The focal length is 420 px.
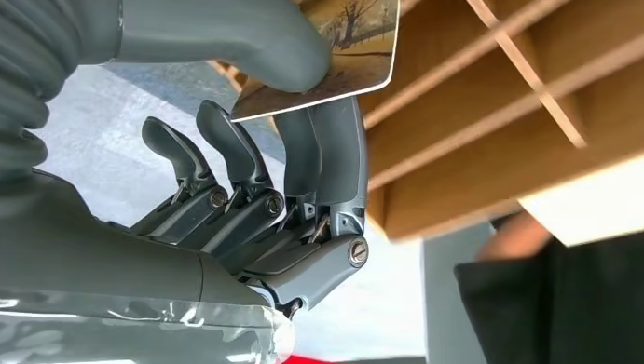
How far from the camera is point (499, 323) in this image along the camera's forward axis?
0.58 metres

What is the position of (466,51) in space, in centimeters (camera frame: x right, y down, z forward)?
(4.6, -4.2, 13.0)

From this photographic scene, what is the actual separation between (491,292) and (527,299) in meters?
0.05

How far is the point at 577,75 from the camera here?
12.3cm

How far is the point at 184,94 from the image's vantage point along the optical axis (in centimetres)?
122.1

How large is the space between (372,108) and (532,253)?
1.777 ft

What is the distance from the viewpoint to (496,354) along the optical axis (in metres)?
0.58

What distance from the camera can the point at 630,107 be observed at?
0.439 feet

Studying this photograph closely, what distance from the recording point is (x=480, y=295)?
0.60m

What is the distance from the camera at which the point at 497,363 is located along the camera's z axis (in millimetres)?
578

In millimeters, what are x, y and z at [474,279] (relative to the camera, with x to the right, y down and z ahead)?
(224, 143, 606)

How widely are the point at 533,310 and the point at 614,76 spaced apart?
0.52 metres

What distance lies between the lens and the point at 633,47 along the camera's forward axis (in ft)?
0.37

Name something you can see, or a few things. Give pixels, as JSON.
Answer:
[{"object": "card", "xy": [351, 33]}]
